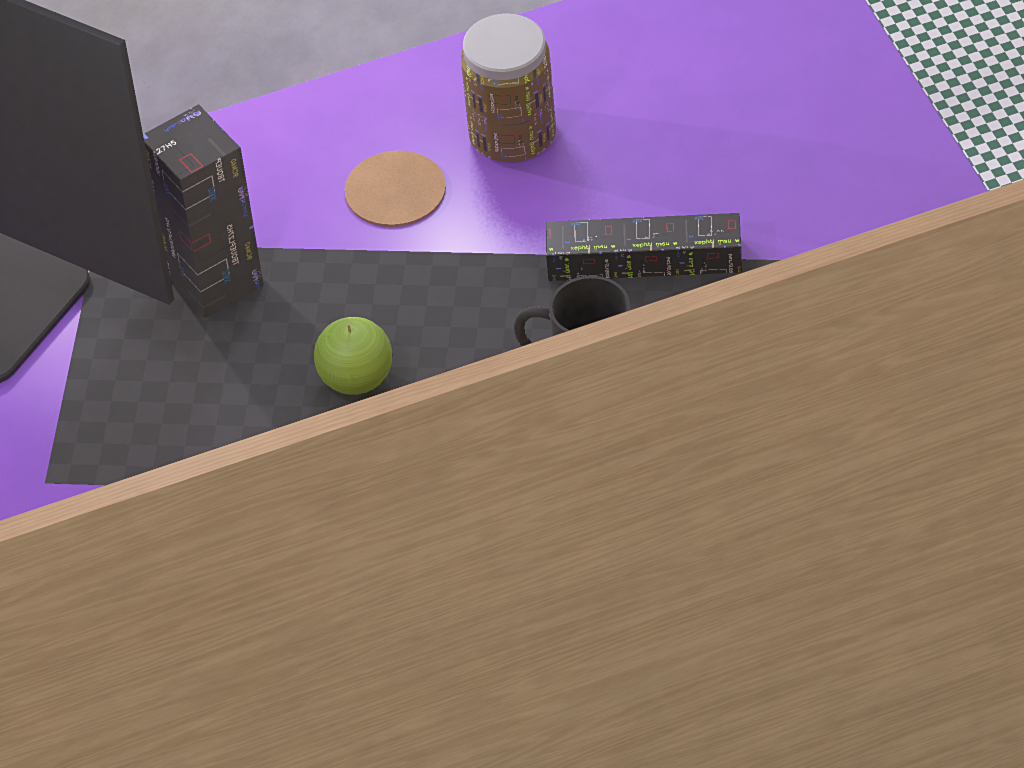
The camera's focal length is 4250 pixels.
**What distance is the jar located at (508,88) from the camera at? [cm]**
409 cm.

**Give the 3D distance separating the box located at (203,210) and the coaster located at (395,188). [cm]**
26 cm.

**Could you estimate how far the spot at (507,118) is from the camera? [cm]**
412 cm.

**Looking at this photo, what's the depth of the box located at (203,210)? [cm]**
396 cm.

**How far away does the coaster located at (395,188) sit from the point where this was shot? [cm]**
415 cm.

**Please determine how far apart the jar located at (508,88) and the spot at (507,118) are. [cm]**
4 cm.

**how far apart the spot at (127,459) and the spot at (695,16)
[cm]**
77 cm.

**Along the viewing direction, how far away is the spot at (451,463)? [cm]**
341 cm.

